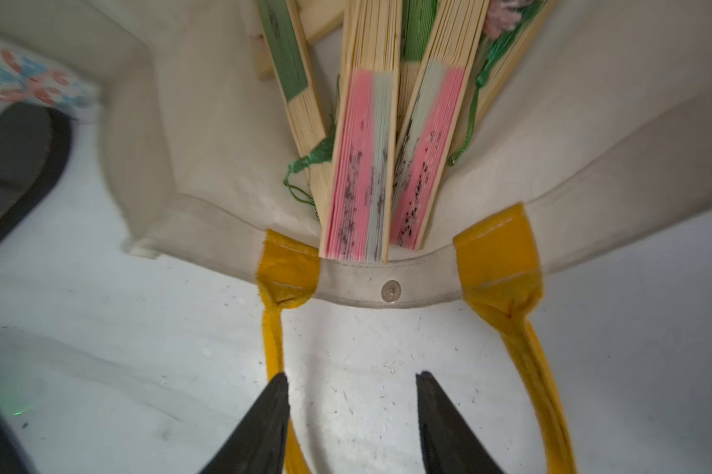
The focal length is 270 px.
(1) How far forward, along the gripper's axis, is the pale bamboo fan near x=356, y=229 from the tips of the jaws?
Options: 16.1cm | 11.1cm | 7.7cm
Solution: 7.7cm
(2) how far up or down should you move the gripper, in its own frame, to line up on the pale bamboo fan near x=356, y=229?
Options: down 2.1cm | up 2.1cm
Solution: up 2.1cm
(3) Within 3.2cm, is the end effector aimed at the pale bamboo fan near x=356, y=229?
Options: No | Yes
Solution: Yes
